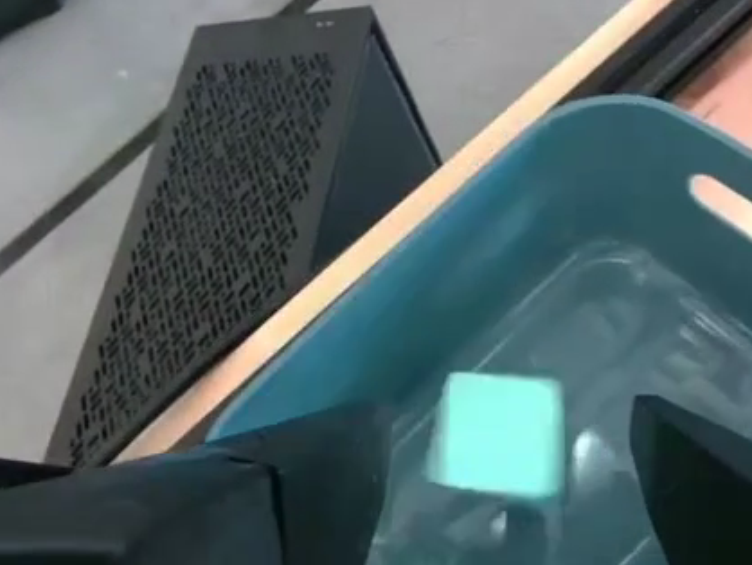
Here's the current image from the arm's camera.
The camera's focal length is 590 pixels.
depth at the light cyan block = 149 mm
the light cyan block width = 33 mm
